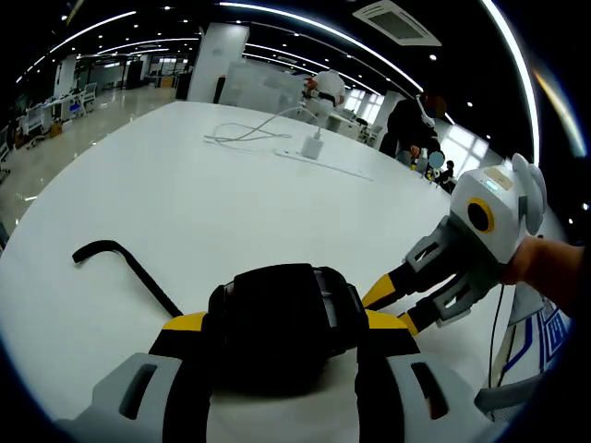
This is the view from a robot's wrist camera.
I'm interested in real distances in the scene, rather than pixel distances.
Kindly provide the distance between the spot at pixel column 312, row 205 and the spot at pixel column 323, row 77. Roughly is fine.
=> I get 254 cm.
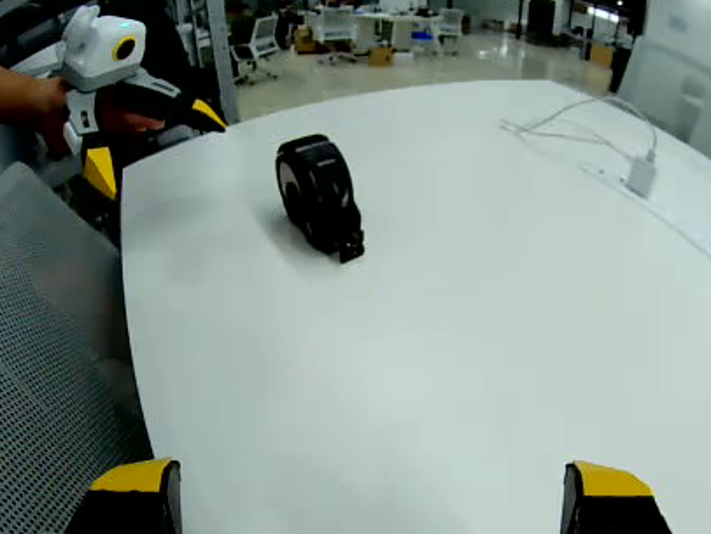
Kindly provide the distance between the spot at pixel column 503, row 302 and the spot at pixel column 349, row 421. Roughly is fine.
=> I get 14 cm.
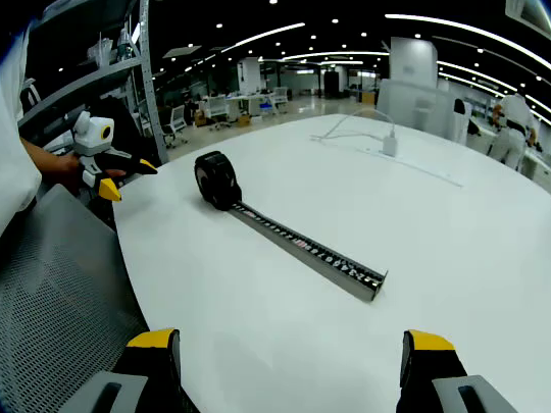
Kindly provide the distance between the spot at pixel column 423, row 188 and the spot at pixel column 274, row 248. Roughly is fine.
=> I get 28 cm.
